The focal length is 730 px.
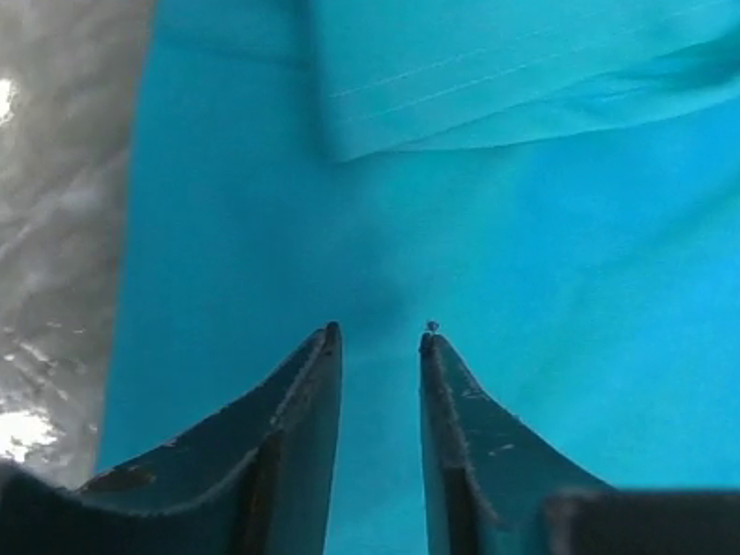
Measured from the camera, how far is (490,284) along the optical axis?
192mm

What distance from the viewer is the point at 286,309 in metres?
0.174

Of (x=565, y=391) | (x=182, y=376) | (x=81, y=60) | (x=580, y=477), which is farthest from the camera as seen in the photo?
(x=565, y=391)

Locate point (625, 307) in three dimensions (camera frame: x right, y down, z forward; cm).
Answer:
(7.4, 0.9, 20.8)

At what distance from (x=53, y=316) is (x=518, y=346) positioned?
11.6 centimetres

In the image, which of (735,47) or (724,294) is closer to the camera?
(735,47)

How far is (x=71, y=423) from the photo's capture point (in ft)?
0.541

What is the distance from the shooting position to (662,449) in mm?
229

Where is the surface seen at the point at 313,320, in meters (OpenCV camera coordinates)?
(-0.013, 0.010, 0.177)

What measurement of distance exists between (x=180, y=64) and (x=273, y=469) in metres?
0.095

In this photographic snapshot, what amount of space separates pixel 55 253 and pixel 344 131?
0.067m

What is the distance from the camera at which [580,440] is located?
8.51 inches

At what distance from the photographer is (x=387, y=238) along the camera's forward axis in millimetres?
178

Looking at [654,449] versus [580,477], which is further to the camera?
[654,449]

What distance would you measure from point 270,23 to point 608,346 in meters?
0.129

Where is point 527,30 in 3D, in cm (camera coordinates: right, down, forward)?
(3.7, -5.9, 17.0)

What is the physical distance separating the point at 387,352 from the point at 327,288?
24 mm

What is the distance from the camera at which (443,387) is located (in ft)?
0.362

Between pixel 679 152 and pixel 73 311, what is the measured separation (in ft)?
0.533

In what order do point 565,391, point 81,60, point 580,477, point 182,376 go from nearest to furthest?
point 580,477
point 81,60
point 182,376
point 565,391

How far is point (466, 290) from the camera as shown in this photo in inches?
7.48

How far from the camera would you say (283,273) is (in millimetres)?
171

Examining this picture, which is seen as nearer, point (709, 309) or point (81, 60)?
point (81, 60)
